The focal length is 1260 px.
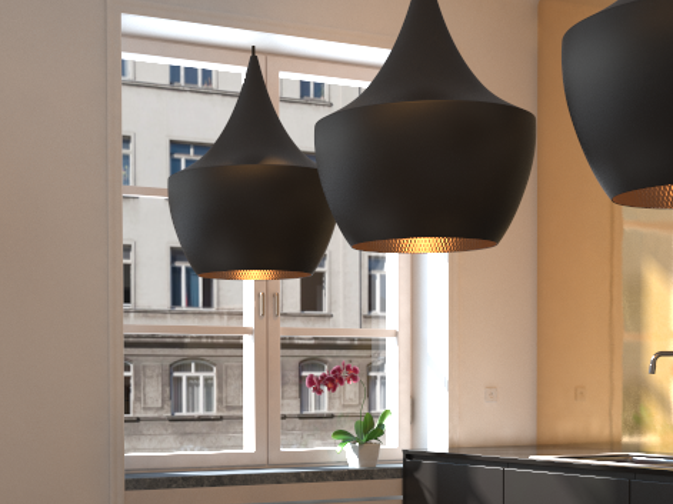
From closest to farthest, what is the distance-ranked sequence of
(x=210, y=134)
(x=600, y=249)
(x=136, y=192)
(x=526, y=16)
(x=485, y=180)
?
(x=485, y=180), (x=136, y=192), (x=600, y=249), (x=526, y=16), (x=210, y=134)

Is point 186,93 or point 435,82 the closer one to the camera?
point 435,82

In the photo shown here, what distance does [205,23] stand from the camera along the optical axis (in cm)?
482

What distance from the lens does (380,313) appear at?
5397cm

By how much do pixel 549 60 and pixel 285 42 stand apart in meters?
1.20

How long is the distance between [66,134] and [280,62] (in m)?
1.10

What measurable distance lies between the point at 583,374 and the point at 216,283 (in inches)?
1884

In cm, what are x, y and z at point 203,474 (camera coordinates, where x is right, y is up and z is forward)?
(-50, -83, 466)

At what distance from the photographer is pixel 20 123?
4.43 m

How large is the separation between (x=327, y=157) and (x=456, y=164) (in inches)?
9.6

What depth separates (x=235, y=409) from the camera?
52.0 metres

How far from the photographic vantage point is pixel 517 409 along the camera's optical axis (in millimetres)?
5427

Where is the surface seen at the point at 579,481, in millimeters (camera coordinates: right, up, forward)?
(804, -761, 4188)

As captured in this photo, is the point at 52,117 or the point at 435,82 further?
the point at 52,117

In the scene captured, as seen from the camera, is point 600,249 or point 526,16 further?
point 526,16

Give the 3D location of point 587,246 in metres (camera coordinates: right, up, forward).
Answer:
(1.02, 0.01, 5.28)

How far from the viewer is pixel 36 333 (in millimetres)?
4375

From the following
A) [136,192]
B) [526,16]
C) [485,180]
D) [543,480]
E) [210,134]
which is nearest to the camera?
[485,180]

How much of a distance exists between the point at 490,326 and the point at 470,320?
11 centimetres

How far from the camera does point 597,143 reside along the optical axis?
70.2 inches

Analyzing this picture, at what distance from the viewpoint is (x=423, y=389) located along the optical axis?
539 centimetres

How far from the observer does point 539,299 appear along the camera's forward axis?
5515 millimetres

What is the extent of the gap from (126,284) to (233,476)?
48.0m
